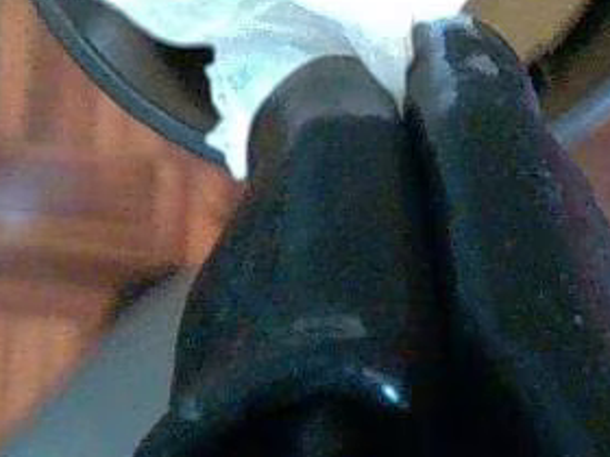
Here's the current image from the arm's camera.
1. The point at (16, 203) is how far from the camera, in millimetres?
668 mm.
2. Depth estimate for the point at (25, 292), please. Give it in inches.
That's 26.7 in.
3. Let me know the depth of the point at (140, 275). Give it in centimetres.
Roughly 66.8 cm.
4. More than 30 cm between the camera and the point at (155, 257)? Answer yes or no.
yes
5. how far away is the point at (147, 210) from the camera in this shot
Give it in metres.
The depth is 0.658 m.
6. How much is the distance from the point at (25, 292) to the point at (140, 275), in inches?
I get 3.5 in.
